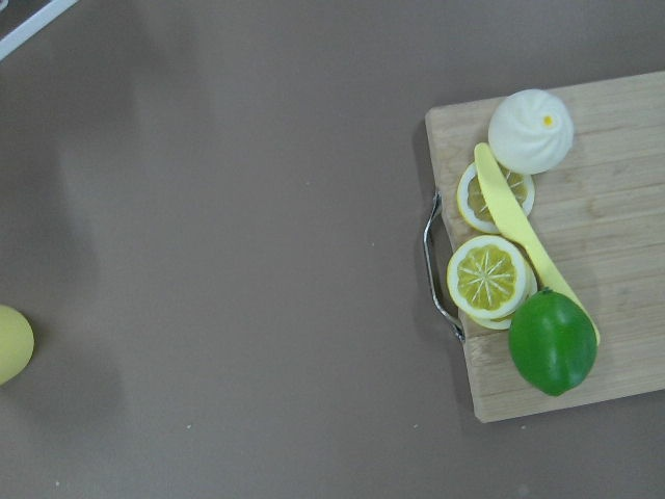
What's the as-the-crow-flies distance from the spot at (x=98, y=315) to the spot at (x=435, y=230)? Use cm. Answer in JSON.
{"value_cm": 27.1}
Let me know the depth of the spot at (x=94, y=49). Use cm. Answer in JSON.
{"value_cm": 38.1}
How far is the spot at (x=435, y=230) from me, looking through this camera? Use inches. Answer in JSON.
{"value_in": 15.0}
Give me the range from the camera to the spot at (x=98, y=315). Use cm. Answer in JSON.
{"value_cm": 37.5}
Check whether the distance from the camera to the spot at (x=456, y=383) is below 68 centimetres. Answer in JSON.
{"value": true}
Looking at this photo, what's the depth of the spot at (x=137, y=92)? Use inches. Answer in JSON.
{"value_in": 15.0}
